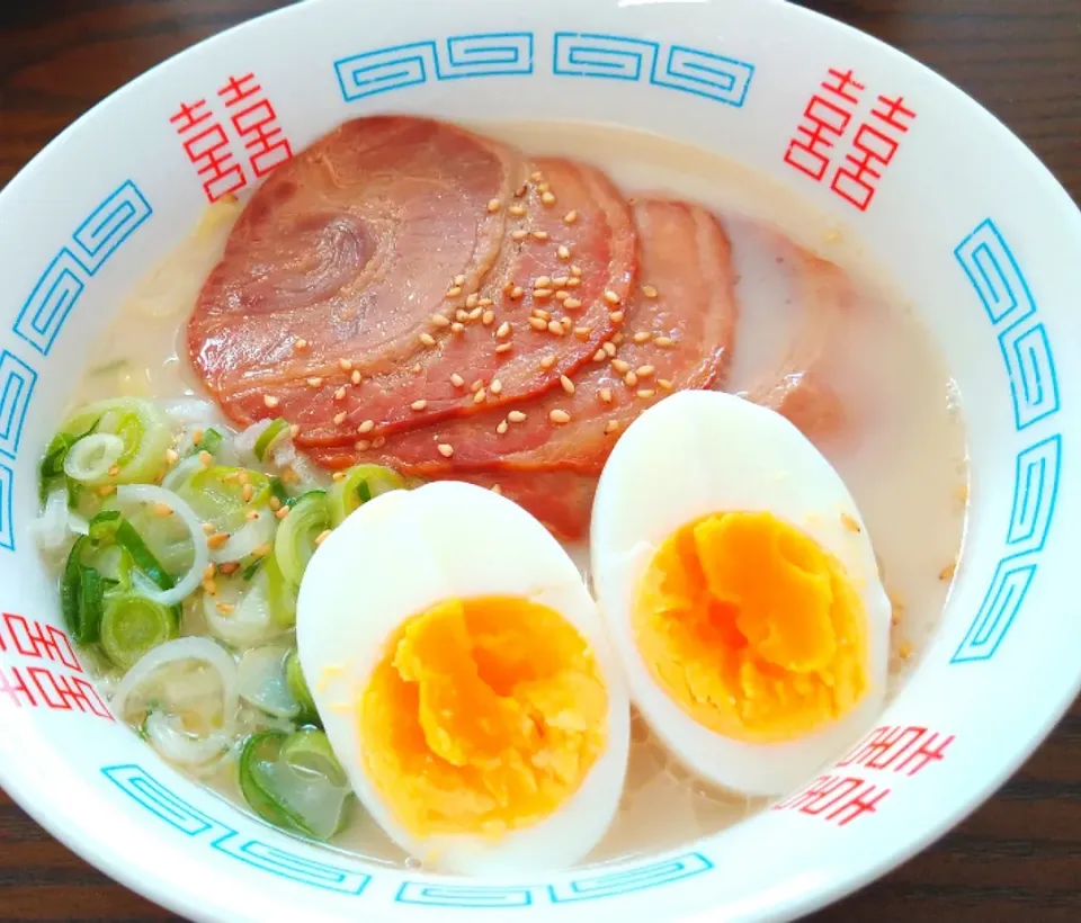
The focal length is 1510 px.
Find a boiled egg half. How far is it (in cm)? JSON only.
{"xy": [739, 590], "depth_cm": 19.7}
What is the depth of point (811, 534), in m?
0.207
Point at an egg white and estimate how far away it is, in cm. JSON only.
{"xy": [698, 485], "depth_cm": 20.8}
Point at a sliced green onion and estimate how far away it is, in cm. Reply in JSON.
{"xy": [294, 782], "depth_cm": 20.6}
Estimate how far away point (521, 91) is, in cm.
26.0
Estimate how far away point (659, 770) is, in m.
0.210
